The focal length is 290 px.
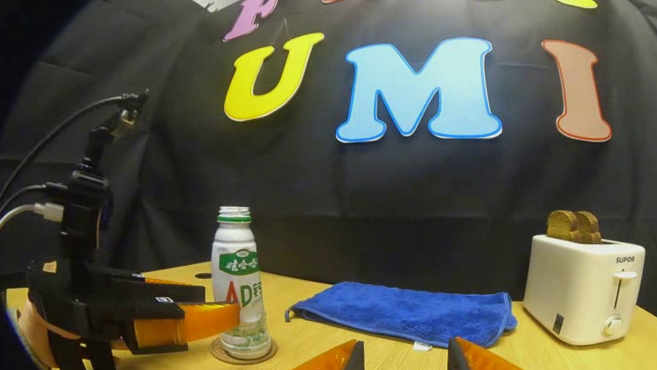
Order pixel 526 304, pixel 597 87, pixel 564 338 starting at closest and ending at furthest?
1. pixel 564 338
2. pixel 526 304
3. pixel 597 87

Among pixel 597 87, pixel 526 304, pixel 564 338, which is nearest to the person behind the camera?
pixel 564 338

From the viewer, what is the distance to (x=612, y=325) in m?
0.16

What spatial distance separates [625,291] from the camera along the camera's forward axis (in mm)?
167

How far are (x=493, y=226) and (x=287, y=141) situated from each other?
528mm

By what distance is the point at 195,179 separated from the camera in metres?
0.83

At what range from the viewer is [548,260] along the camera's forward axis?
318 mm

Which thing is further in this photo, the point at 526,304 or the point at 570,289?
the point at 526,304

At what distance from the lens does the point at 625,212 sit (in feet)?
1.16

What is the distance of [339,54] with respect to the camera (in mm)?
675

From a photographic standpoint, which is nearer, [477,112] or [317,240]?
[477,112]

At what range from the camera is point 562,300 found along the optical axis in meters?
0.24

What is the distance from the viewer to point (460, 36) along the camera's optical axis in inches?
22.38

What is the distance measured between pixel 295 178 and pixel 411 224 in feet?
0.98

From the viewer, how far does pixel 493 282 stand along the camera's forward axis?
46.4 centimetres

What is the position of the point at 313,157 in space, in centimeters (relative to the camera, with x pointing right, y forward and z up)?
(-3.6, 65.7, 7.5)

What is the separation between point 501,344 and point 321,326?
26.6cm

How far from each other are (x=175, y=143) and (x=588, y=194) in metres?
1.22

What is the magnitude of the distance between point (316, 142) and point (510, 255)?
0.52m

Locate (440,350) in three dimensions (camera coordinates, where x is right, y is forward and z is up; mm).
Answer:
(130, 271, -235)

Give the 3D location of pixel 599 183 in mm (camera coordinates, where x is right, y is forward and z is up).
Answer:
(575, 396, 34)

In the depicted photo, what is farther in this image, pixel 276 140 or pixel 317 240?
pixel 276 140

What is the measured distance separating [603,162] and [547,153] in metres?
0.15
